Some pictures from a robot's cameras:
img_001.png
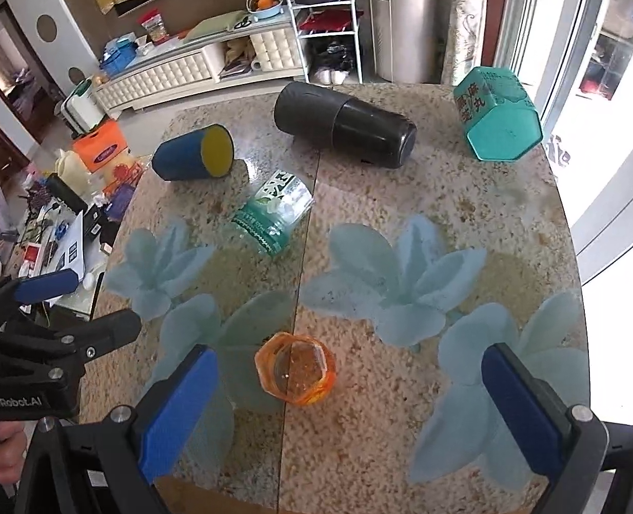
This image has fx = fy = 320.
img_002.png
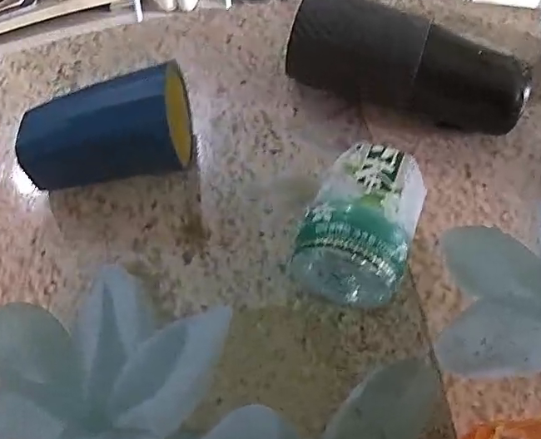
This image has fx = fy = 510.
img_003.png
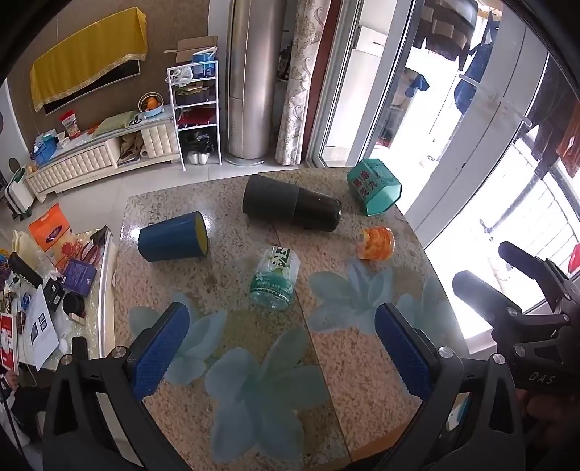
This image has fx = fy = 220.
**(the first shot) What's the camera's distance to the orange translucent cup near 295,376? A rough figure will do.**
12 in

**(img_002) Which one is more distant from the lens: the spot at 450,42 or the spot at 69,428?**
The spot at 450,42

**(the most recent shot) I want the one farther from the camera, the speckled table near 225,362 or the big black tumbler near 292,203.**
The big black tumbler

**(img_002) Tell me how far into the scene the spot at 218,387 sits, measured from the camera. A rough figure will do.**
11 in

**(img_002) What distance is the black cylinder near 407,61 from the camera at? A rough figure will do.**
13 in

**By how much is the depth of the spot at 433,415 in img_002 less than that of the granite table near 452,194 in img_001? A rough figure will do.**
3 in

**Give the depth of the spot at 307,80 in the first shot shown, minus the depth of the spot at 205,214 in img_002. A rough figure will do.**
49 in

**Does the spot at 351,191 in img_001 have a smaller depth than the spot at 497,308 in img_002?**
No

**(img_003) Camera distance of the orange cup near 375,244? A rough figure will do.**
14 in

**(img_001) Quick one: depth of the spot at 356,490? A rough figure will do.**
9 in

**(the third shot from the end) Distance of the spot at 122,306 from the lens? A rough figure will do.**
15 in

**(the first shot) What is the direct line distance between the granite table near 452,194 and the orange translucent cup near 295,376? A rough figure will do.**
11 in

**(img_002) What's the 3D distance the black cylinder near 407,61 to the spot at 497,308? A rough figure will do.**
7 in

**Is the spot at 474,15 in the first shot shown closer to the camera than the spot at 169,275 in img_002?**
No

